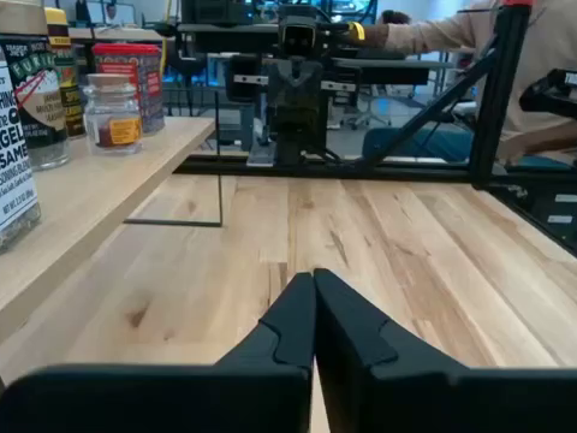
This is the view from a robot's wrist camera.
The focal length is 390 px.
What would you say the width of the jar at pixel (113, 118) is? Roughly is fine. 4 centimetres
Compute the depth of the jar at pixel (113, 118) in camera coordinates. Roughly is fine. 30 centimetres
